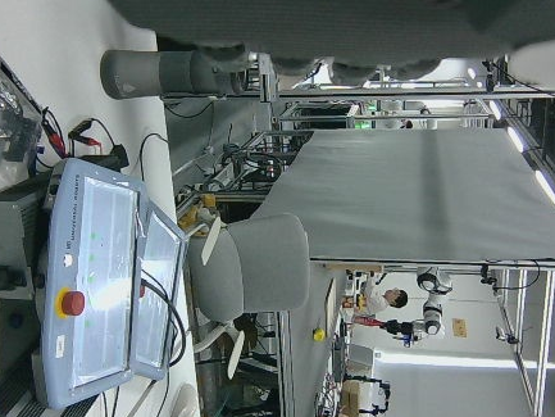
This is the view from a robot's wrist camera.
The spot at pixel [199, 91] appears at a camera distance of 100.3 cm.
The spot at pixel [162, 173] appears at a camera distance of 119.2 cm.
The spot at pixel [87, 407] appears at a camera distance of 84.2 cm.
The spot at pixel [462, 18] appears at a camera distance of 8.5 cm.
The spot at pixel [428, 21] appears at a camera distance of 8.6 cm.
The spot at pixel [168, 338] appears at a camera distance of 104.8 cm.
